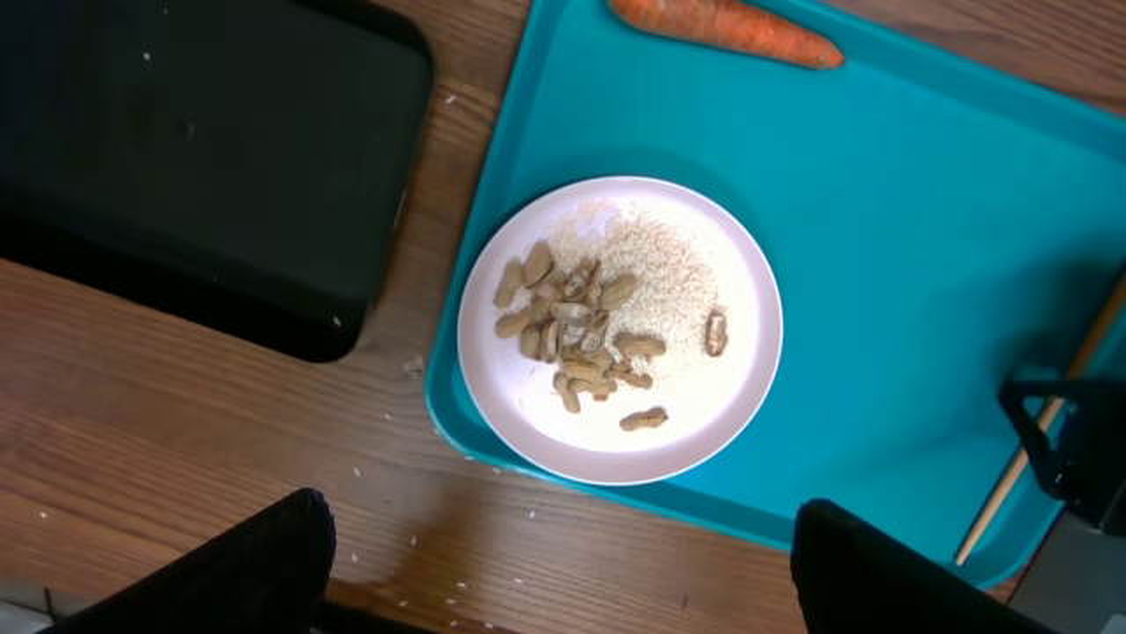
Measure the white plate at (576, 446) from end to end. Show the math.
Real size ≈ 18.8 cm
Edge pixels: (458, 331), (782, 331)
Size in pixels = 782 - 458 = 324 px
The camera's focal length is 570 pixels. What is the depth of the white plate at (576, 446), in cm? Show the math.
Depth = focal length * real size / size in pixels = 570 * 18.8 / 324 = 33.1 cm
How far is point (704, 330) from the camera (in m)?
0.337
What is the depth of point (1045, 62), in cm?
30.8
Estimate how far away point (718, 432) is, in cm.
35.2
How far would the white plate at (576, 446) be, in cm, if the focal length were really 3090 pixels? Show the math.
Depth = focal length * real size / size in pixels = 3090 * 18.8 / 324 = 179.3 cm
